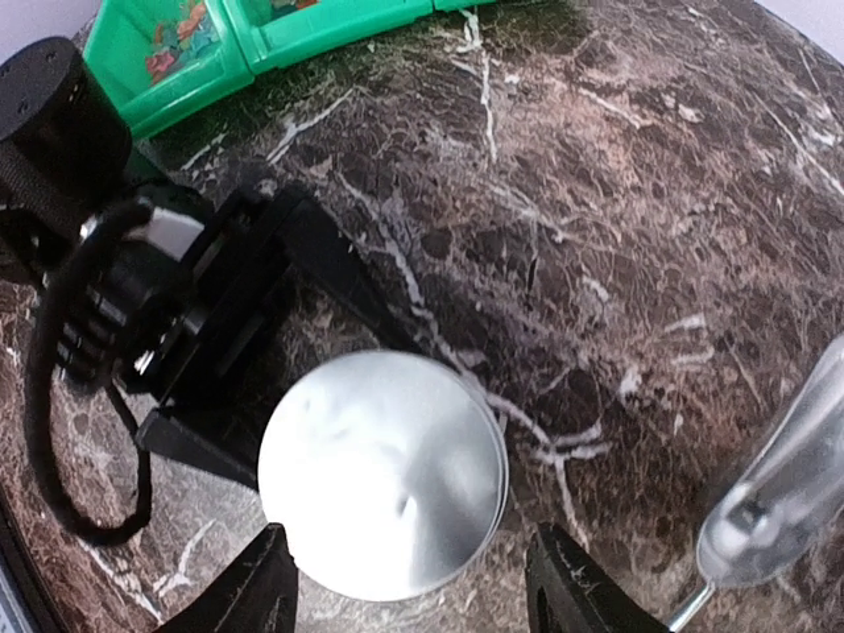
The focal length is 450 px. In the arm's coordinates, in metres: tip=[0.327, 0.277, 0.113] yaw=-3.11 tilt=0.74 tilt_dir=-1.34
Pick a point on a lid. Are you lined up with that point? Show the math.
Lid: at (383, 475)
Where the gripper would land if lowered vertically: (431, 521)
Gap right in the picture ~ -0.016 m
Gap up in the picture ~ 0.013 m
Picture right, in the arm's axes = (cos(yaw), sin(yaw)) = (cos(-3.11), sin(-3.11)) = (-1.000, -0.032)
Picture up, in the arm's axes = (-sin(yaw), cos(yaw)) = (0.032, -1.000)
Move = gap right * picture right + gap up * picture up = -0.016 * (-1.000, -0.032) + 0.013 * (0.032, -1.000) = (0.016, -0.012) m
Goal = tip + move = (0.327, 0.277) + (0.016, -0.012) = (0.343, 0.265) m
Length of the move = sqrt(0.016**2 + (-0.012)**2) = 0.02000 m
Lined up (within 0.02 m)? 0.02000 >= 0.02, so no
